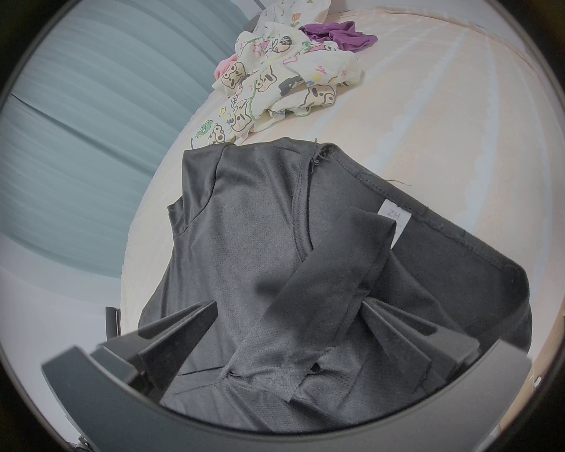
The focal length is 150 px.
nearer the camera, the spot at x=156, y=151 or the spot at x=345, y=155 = spot at x=345, y=155
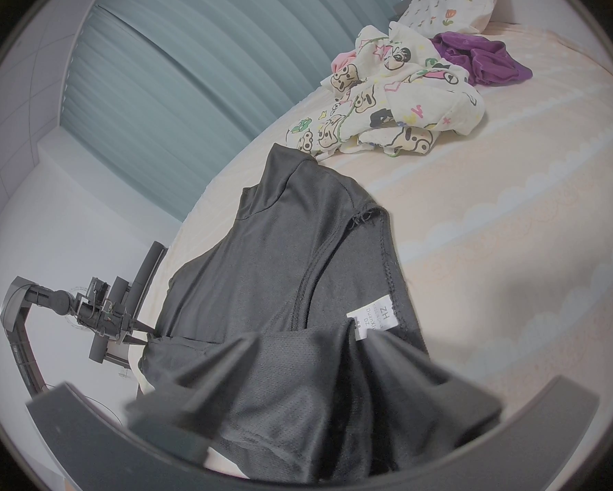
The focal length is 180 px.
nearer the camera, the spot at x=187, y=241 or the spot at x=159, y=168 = spot at x=187, y=241
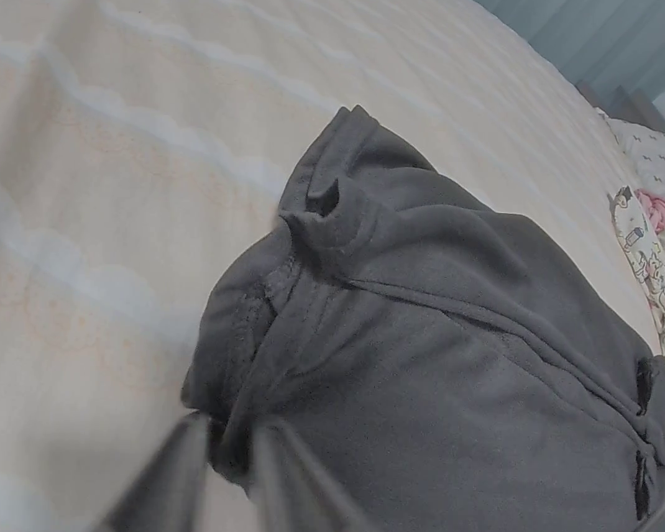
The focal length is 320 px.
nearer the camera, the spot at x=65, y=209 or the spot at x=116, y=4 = spot at x=65, y=209
